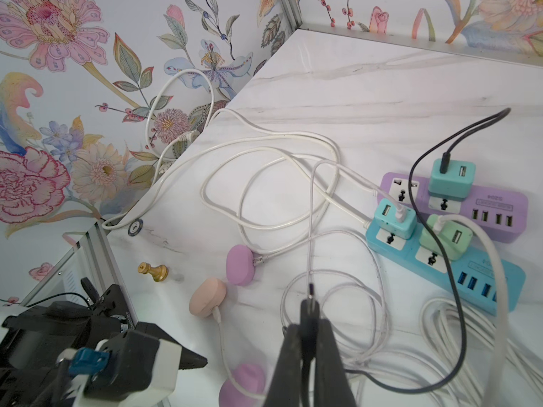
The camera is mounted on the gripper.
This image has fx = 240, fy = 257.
Prompt: Determine whether the peach case at (208, 297) or the teal adapter at (450, 177) is closer to the camera. Answer in a sentence.
Response: The teal adapter is nearer.

Prompt: Across, is the peach case at (208, 297) bigger than 0.024 m?
Response: yes

Prompt: How far back from the lens is the blue power strip at (484, 273)? Tell me briefly.
Response: Around 0.249 m.

